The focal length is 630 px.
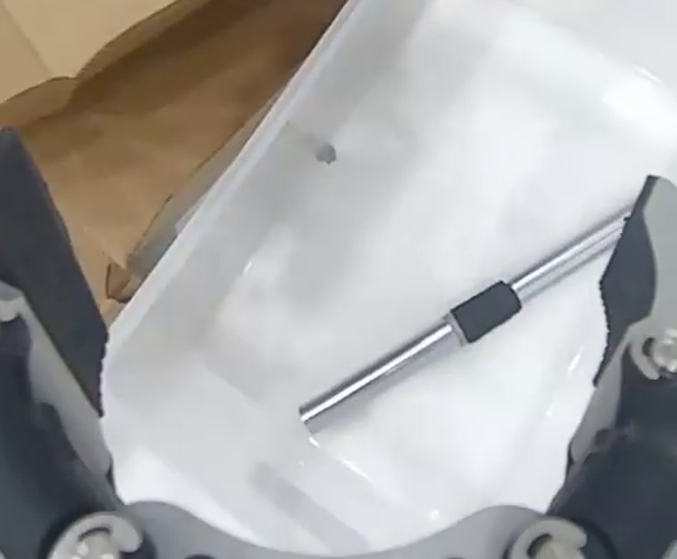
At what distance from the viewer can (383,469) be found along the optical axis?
13.60 inches

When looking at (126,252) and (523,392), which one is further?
(523,392)

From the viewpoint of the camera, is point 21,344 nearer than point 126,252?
Yes

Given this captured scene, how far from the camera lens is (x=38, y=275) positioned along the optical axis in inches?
3.84

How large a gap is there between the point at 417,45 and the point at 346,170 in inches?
3.27

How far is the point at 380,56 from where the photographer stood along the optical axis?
1.123ft

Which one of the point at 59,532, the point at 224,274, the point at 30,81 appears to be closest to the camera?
the point at 59,532

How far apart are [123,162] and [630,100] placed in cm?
27.0

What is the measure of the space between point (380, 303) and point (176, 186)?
0.128 meters

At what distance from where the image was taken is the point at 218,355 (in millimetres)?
343

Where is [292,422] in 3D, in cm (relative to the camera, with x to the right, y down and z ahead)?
(-2.4, 7.3, 34.4)

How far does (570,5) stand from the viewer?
0.332 metres

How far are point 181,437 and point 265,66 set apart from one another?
19.8cm

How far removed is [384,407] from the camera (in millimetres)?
347

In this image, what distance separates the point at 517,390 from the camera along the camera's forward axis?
345mm

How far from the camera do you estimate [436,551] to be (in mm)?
71

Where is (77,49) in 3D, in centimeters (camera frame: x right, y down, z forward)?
(-10.9, -9.5, 24.3)
